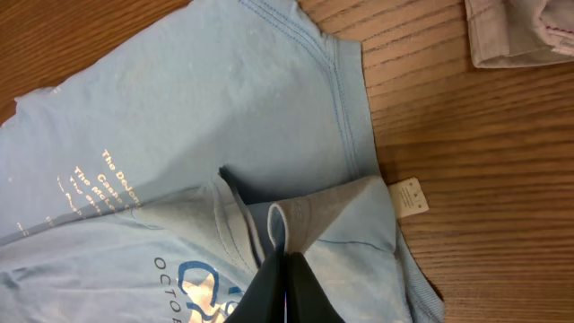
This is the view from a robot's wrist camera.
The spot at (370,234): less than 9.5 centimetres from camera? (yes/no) no
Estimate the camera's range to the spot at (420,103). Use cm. About 19.2 centimetres.
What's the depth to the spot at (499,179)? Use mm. Roughly 188 millimetres from the viewpoint.
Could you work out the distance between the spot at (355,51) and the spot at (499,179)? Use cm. roughly 12.6 centimetres
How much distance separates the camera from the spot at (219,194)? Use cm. 25.9 centimetres from the camera.
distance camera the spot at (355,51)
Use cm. The spot at (355,51) sits about 19.6 centimetres away.
